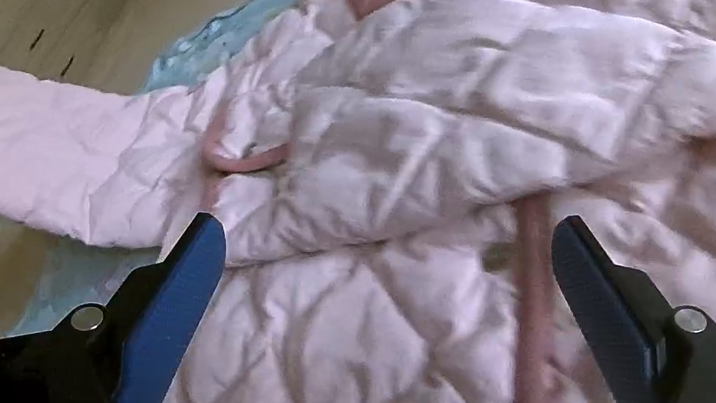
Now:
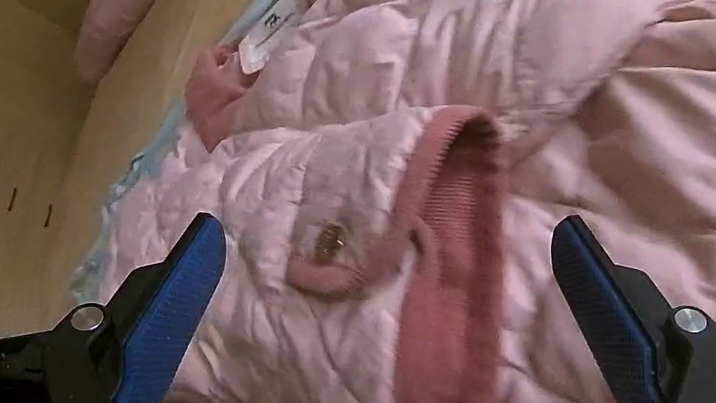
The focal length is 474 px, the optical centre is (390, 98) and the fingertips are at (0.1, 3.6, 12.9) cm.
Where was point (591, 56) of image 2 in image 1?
out of view
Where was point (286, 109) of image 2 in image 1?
out of view
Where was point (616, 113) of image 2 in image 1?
out of view
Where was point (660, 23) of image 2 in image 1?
out of view
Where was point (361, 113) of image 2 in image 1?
[633, 9]
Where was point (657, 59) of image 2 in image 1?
out of view
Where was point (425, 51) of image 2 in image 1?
out of view
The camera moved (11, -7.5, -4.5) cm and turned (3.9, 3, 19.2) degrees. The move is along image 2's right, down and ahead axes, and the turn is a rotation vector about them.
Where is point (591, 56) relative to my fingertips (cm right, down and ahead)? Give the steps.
Match in image 1: out of view, so can't triangulate
Depth by eye ≈ 17.8 cm
Right of the camera ≈ 8.1 cm
Down from the camera ≈ -1.7 cm
From the fingertips = (right, down, depth) - fingertips = (8.1, -1.7, 17.8) - (0.1, 3.6, 12.9) = (8.0, -5.3, 4.9) cm
If I closed now, would that point be between the fingertips? no
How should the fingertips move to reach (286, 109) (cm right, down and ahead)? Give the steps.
Match in image 1: out of view, so can't triangulate
Depth by eye ≈ 29.6 cm
Right of the camera = (x - centre x) × depth / focal length = (286 - 390) × 29.6 / 474 = -6.5 cm
Down from the camera = (y - centre y) × depth / focal length = (109 - 98) × 29.6 / 474 = 0.7 cm
From the fingertips = (right, down, depth) - fingertips = (-6.5, 0.7, 29.6) - (0.1, 3.6, 12.9) = (-6.6, -2.9, 16.7) cm
If I closed now, would that point be between the fingertips? no
